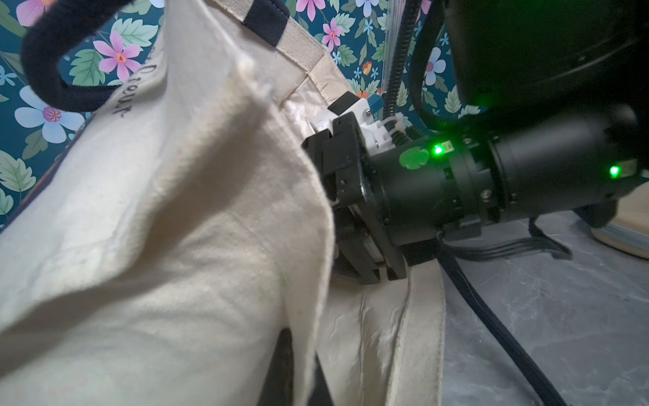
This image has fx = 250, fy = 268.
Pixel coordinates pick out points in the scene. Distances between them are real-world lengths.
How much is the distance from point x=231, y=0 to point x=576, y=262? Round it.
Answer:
Close to 46 centimeters.
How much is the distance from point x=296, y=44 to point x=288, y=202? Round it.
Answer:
Close to 21 centimeters.
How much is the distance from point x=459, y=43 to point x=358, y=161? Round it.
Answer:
Close to 6 centimeters.
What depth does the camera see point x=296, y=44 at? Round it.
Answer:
That's 23 centimeters.
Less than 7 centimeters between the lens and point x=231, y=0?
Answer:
Nope.
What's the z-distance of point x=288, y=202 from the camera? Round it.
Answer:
Around 7 centimeters.
